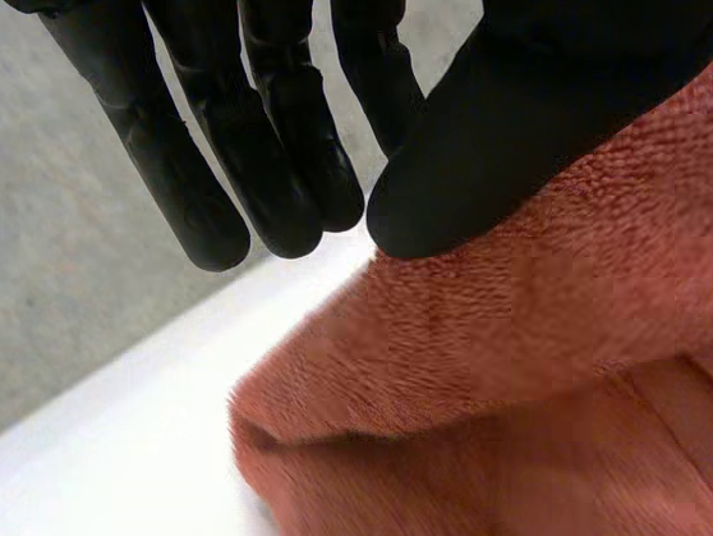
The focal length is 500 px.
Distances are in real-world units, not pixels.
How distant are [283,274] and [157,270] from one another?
0.509 feet

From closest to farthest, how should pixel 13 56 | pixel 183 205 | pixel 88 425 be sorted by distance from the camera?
pixel 183 205 → pixel 88 425 → pixel 13 56

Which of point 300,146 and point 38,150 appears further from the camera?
point 38,150

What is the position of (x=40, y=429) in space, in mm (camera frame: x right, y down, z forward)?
(-297, 151, 464)

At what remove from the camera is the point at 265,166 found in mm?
129

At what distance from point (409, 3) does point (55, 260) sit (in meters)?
0.56

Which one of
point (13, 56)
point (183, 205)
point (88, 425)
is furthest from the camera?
point (13, 56)

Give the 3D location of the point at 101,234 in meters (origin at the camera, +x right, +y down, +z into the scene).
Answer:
(-0.280, -0.037, 0.544)

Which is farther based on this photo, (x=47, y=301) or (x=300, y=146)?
(x=47, y=301)

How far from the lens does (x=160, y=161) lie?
0.12 m

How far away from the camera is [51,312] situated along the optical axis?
52.9 centimetres

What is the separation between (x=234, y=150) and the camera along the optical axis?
12.8 cm

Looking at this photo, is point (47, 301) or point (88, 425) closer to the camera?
point (88, 425)

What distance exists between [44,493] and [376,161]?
0.52m

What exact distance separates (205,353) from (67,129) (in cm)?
29.5

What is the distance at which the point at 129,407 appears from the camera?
401 mm

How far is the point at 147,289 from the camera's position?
57.0cm

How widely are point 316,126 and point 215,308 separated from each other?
1.416 feet

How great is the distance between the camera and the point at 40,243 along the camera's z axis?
1.700ft

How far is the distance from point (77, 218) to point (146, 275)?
0.309 feet

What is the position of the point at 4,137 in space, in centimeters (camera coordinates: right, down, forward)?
(-35.6, -13.2, 49.6)

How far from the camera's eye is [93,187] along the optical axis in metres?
0.54

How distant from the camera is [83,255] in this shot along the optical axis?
0.54 m
